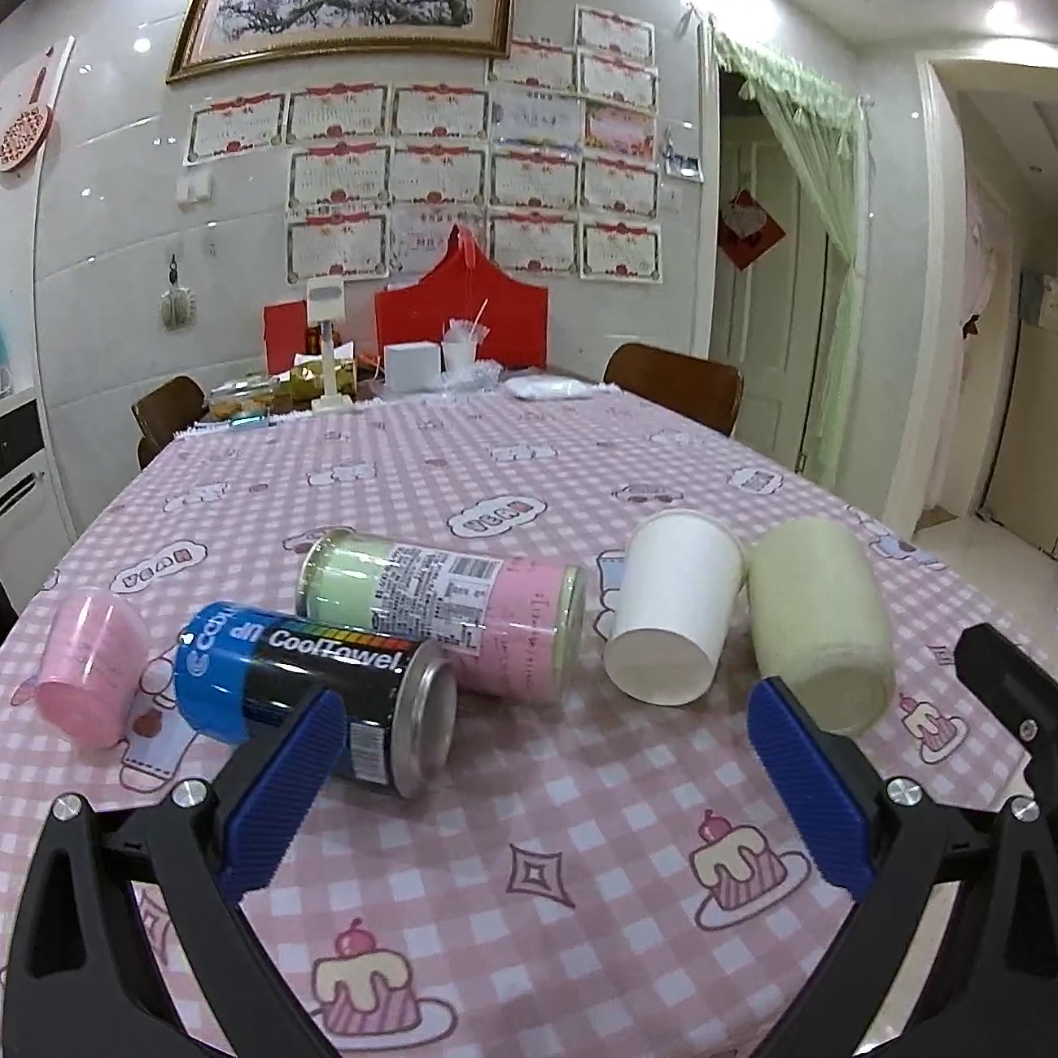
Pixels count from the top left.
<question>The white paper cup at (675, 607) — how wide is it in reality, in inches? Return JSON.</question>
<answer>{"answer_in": 2.3}</answer>
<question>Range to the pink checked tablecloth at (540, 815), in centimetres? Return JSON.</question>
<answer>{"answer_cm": 18.2}</answer>
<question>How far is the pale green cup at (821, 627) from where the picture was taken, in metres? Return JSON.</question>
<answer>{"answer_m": 0.192}</answer>
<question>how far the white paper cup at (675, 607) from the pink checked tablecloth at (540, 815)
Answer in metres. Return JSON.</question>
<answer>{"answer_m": 0.109}</answer>
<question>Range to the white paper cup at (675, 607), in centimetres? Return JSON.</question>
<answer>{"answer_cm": 22.2}</answer>
